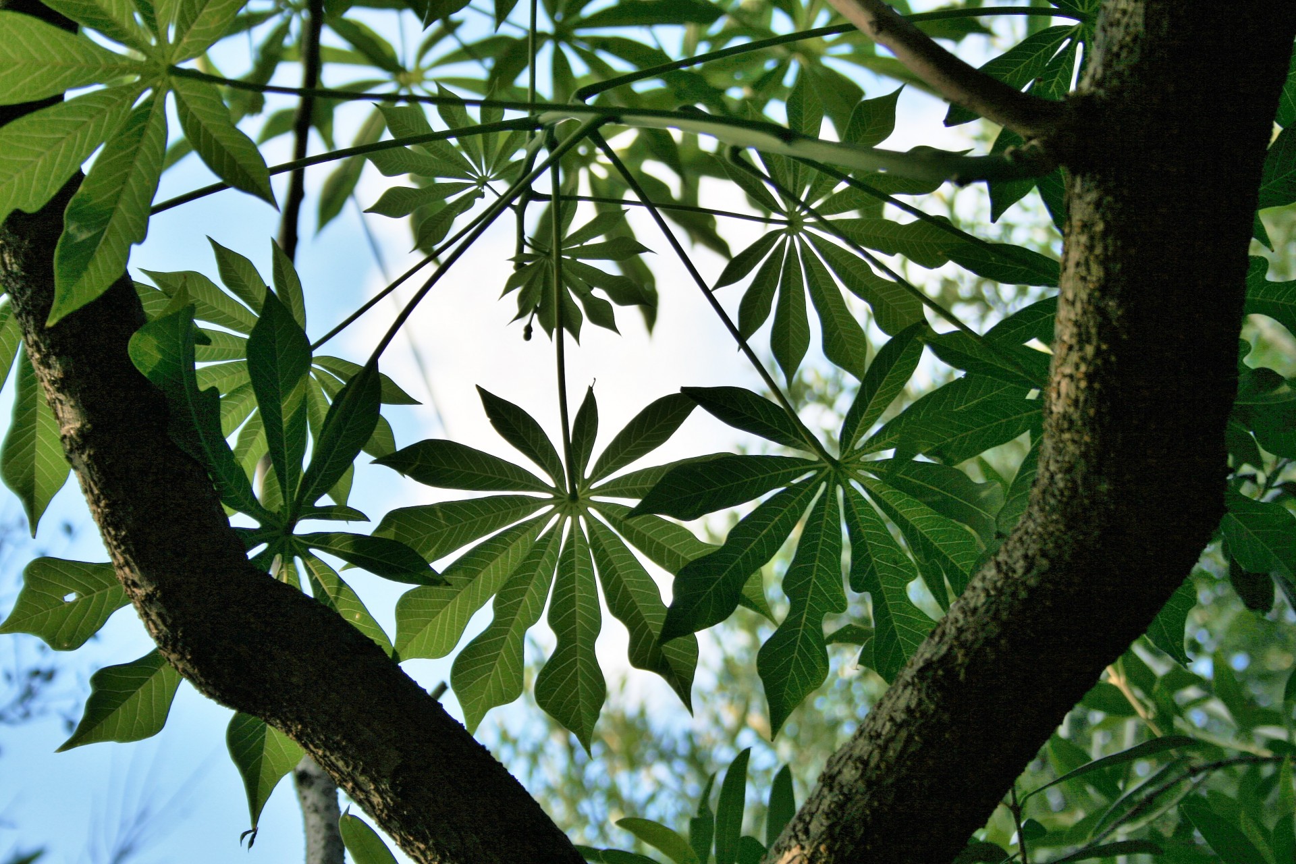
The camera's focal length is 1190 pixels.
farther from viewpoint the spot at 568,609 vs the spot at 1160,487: the spot at 568,609
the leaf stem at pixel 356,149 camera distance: 61.3 cm
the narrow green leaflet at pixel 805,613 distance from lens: 63.0 cm
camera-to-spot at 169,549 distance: 57.1 cm
